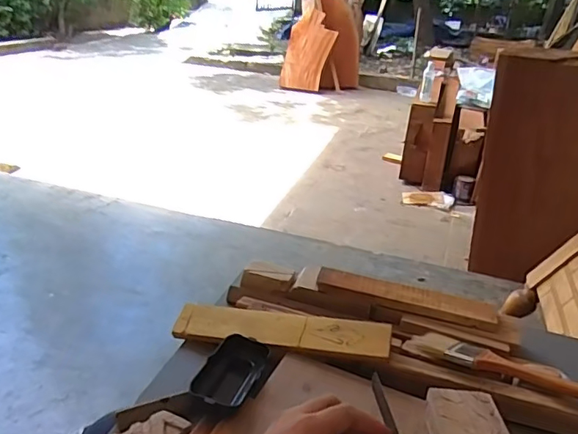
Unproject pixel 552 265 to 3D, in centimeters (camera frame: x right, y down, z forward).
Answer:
(71.3, 13.2, 139.5)

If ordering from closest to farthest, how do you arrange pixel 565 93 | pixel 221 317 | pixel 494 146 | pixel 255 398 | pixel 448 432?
pixel 448 432 < pixel 255 398 < pixel 221 317 < pixel 565 93 < pixel 494 146

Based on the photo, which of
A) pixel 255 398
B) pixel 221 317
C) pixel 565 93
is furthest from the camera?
pixel 565 93

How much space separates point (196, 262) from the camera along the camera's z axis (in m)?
1.770

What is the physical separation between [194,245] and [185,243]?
3.4 centimetres

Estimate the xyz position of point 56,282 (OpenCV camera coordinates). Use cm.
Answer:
(-72.9, 20.6, 161.6)

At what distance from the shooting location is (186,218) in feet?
6.191

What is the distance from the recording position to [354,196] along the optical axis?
282.7 cm

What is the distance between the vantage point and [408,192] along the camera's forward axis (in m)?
2.899

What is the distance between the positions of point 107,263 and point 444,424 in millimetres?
1483

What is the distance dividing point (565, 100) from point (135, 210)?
4.998 feet

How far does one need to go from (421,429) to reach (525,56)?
1.336m

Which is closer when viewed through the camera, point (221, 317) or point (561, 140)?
point (221, 317)

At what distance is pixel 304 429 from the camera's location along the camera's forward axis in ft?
1.209

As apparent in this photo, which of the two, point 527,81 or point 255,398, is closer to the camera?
point 255,398

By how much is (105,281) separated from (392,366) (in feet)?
4.310

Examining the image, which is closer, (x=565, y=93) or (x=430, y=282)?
(x=565, y=93)

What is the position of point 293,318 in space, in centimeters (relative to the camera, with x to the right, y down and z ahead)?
(0.5, 11.3, 57.6)

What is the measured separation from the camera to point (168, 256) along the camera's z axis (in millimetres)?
1783

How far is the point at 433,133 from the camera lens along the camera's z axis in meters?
2.855

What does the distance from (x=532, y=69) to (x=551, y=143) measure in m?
0.237

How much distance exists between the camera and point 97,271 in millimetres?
1682

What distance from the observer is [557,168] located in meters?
1.600
